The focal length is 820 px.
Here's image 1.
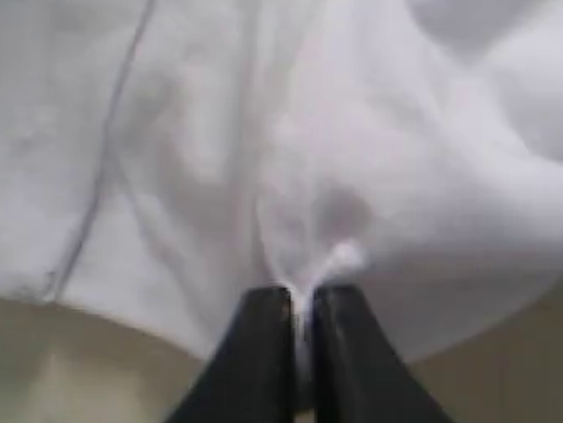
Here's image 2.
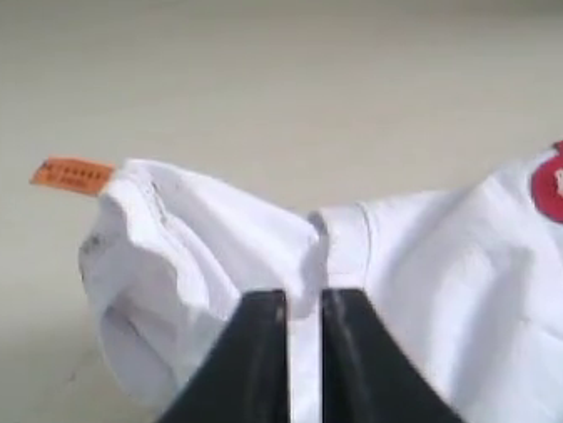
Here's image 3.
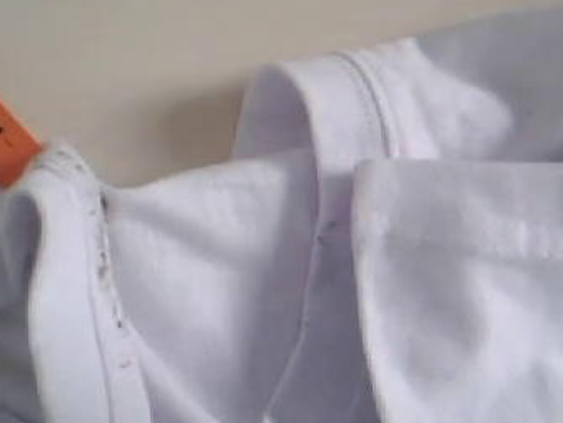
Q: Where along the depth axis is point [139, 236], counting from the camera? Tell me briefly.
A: Maybe 18.8 cm.
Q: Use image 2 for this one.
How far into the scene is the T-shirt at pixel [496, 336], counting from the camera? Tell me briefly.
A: It's 27.6 cm away.
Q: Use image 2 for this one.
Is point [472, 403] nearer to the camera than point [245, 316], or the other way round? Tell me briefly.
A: It's point [245, 316].
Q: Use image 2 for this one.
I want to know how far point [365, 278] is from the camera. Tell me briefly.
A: 32.2 cm or so.
